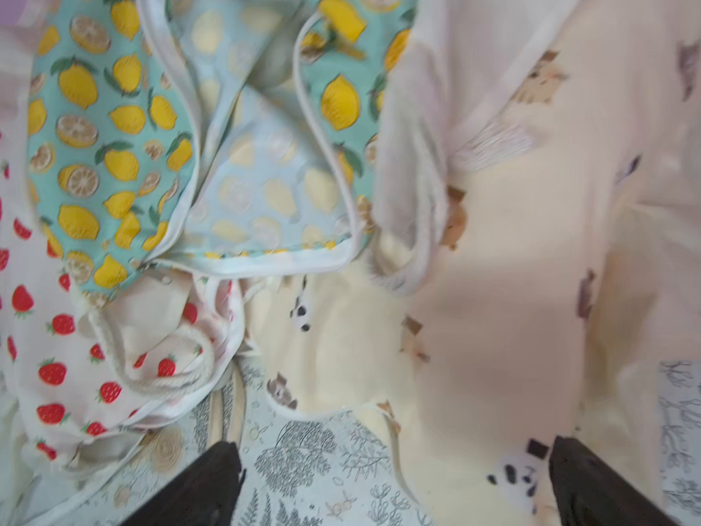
In the photo, does the lemon fabric at pixel [108, 124] appear to the left of the hand? Reply YES or NO. Answer: YES
image from the wrist: is it up or down to get on the lemon fabric at pixel [108, 124] Answer: Up
Quick one: depth of the lemon fabric at pixel [108, 124]? Answer: 0.23 m
